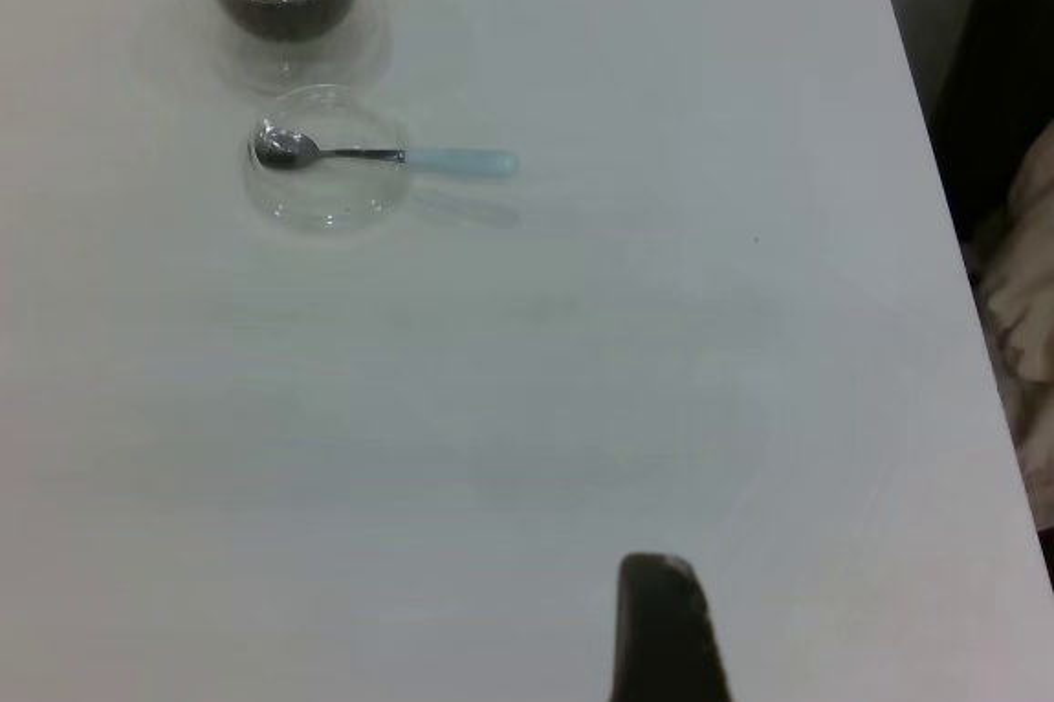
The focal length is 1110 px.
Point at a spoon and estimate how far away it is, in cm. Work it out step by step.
Position in the image: (277, 147)
Endpoints: (251, 142), (510, 175)
Apparent size = sqrt((510 - 251)**2 + (175 - 142)**2) = 261 px
Actual size ~ 13.6 cm
Distance from the camera = focal length * actual size / apparent size = 1110 * 13.6 / 261 = 57.8 cm
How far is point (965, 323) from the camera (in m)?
0.54
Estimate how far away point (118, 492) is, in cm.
48.9
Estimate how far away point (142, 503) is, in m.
0.49
